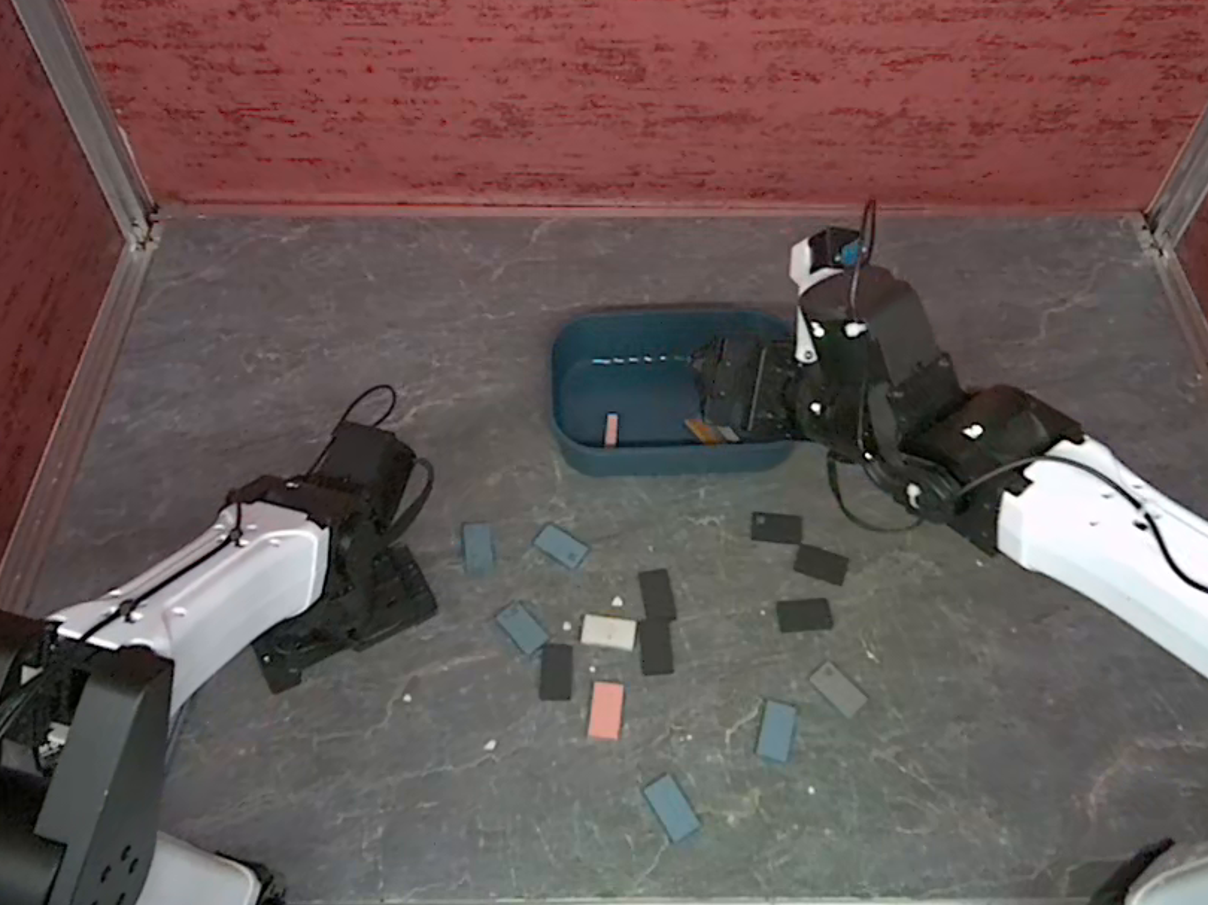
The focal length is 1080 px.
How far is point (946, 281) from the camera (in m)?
1.171
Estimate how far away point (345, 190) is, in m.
1.241
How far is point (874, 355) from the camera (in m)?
0.605
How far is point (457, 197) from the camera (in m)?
1.260
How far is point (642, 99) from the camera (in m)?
1.139
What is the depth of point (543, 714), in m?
0.878
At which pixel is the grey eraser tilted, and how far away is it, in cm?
(826, 679), 89.1 cm
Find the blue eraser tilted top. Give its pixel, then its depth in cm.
(558, 543), 96.9 cm
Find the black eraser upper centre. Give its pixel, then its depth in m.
(655, 585), 0.948 m
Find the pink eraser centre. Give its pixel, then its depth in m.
(607, 698), 0.881 m
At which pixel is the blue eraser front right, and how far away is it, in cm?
(779, 722), 86.6 cm
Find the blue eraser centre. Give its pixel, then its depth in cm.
(522, 629), 91.7 cm
